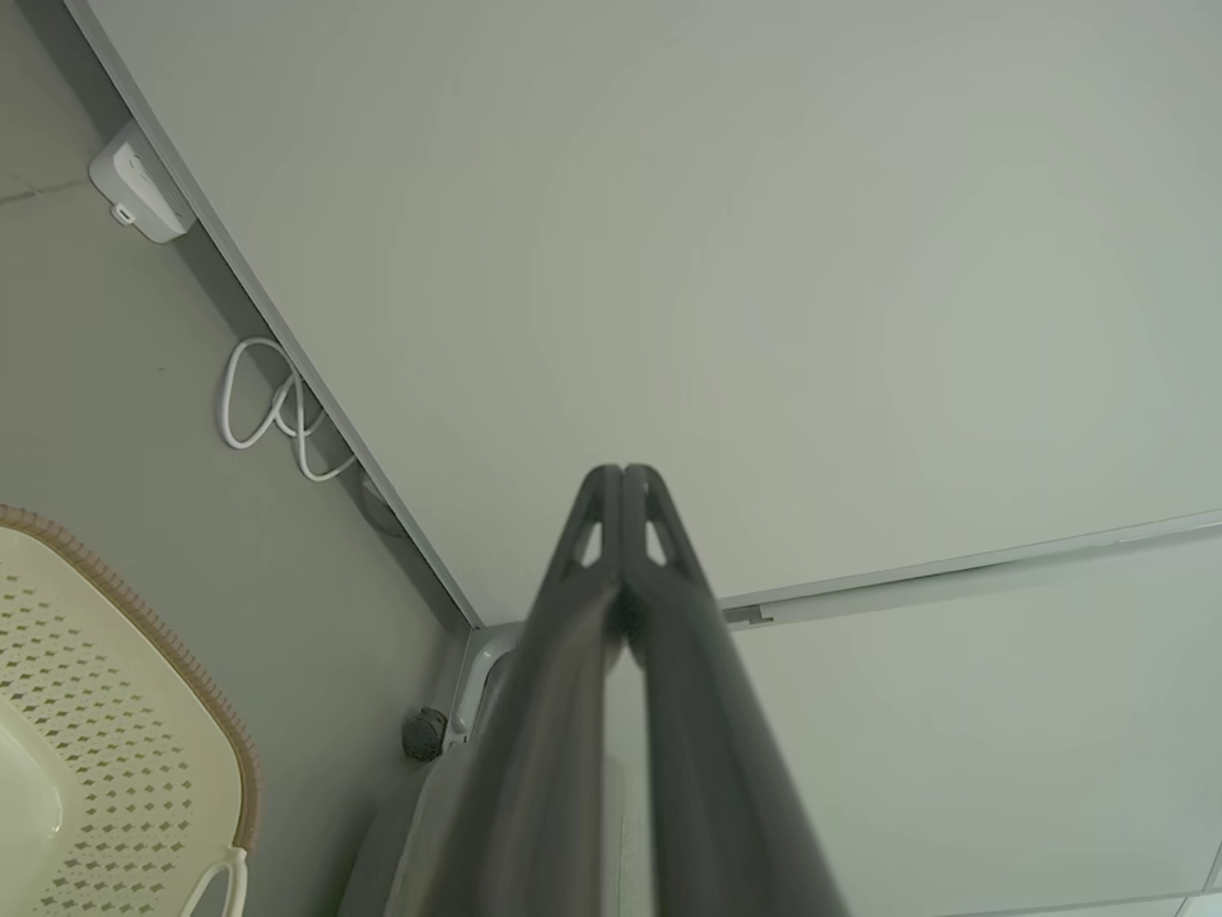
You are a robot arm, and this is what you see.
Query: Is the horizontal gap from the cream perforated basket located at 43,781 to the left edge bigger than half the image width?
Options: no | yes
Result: no
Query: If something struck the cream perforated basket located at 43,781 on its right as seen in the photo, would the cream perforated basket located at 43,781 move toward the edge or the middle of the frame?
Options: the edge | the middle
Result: the edge
